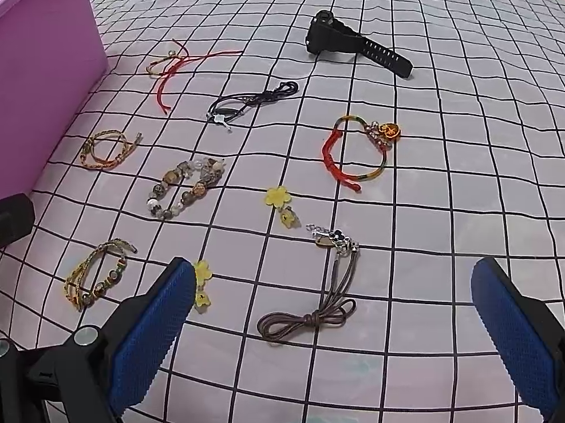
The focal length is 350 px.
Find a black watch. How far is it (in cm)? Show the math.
Pixel: (327, 35)
Endpoints: (308, 29), (394, 51)
Apparent size = sqrt((394 - 308)**2 + (51 - 29)**2) = 89 px
Actual size ~ 10.4 cm
Depth = focal length * actual size / apparent size = 350 * 10.4 / 89 = 40.9 cm
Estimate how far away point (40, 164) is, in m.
0.28
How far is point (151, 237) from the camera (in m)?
0.26
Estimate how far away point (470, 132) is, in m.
0.33
